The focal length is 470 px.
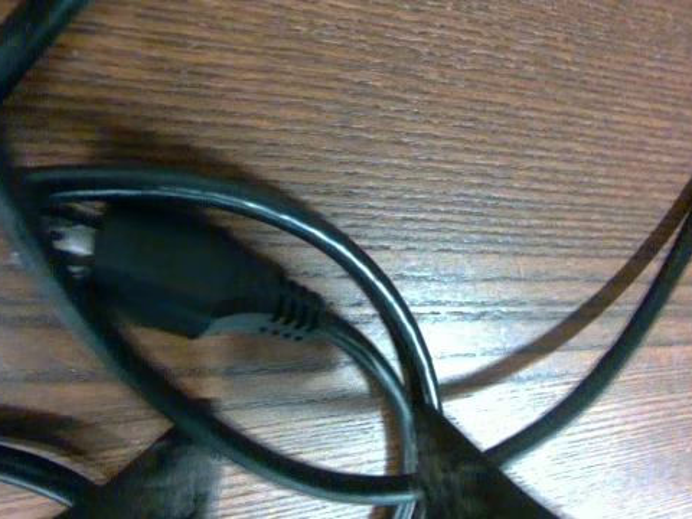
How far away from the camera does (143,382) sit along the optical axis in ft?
0.276

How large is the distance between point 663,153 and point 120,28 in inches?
5.62

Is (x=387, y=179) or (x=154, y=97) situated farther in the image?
(x=387, y=179)

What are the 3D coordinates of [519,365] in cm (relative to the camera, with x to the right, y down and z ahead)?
(5.0, 3.1, 13.7)

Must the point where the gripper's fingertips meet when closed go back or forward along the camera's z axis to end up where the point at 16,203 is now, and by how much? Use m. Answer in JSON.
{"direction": "back", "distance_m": 0.025}

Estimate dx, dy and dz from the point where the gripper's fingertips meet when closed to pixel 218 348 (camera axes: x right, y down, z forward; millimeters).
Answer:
(-23, -14, 6)

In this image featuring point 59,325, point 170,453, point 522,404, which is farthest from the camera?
point 522,404

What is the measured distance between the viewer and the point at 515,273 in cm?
12.7

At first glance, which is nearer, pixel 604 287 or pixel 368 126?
pixel 368 126

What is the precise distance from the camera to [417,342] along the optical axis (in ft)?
0.371

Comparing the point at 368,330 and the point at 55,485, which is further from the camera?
the point at 368,330

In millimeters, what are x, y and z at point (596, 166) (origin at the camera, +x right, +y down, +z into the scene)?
(67, -25, 128)

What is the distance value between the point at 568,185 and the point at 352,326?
0.229 feet

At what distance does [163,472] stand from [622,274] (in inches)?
5.36

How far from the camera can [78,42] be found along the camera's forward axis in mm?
78

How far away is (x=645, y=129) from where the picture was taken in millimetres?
131

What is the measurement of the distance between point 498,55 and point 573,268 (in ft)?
0.207

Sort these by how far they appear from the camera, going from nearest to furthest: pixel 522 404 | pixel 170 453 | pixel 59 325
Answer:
pixel 170 453, pixel 59 325, pixel 522 404

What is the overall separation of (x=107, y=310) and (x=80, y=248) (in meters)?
0.012

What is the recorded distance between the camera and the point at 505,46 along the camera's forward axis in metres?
0.109

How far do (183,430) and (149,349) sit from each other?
0.076 feet

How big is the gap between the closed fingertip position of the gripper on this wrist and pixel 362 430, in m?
0.030

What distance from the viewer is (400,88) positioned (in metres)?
0.102

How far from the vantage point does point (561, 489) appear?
0.520 ft

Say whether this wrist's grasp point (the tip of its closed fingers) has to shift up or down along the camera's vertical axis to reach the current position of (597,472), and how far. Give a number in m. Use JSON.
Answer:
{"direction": "down", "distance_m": 0.040}

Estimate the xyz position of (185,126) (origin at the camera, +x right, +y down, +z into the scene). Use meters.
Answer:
(-0.031, -0.026, 0.088)

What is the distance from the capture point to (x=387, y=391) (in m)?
0.117
